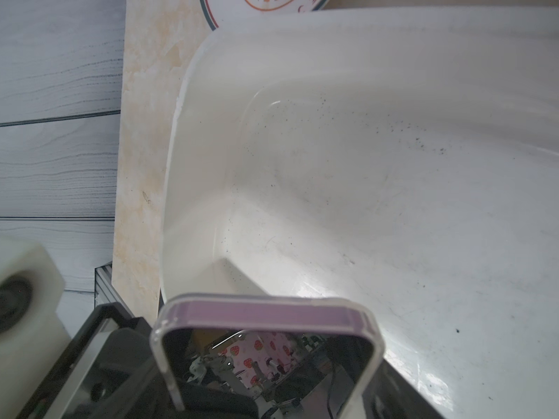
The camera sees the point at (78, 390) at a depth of 0.091 m.
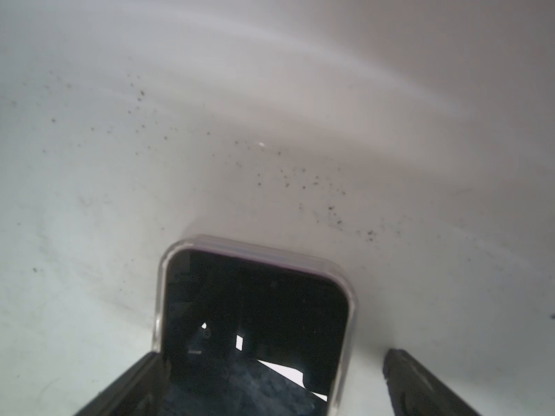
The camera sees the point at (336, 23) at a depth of 0.081 m.
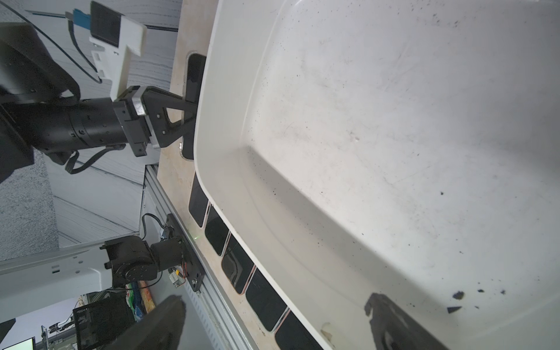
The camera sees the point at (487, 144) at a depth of 0.145 m.
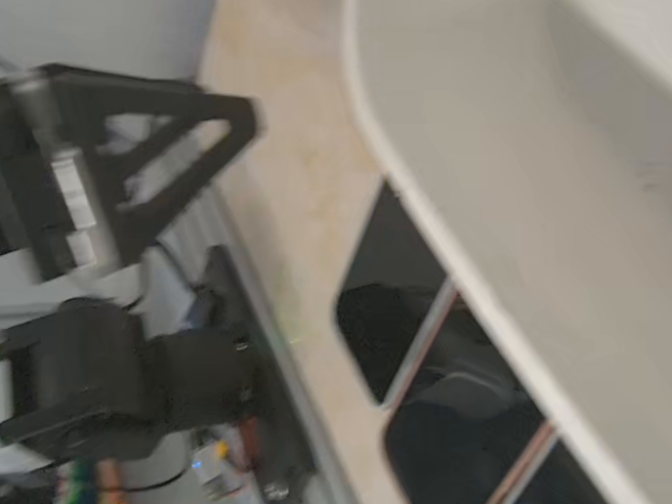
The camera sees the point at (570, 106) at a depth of 0.239 m.
